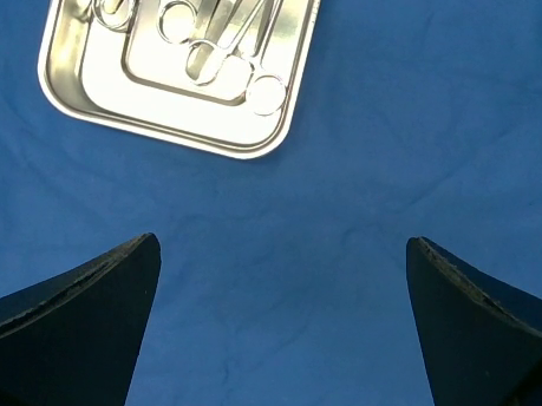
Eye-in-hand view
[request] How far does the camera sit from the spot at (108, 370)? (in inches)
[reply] 4.5 in
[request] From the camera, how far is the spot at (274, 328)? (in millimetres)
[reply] 350 mm
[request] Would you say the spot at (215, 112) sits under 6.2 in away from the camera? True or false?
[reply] false
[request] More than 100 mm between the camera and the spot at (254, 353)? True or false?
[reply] true
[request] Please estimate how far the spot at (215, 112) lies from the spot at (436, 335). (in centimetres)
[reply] 24.9 cm
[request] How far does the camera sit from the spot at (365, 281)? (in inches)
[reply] 13.5 in
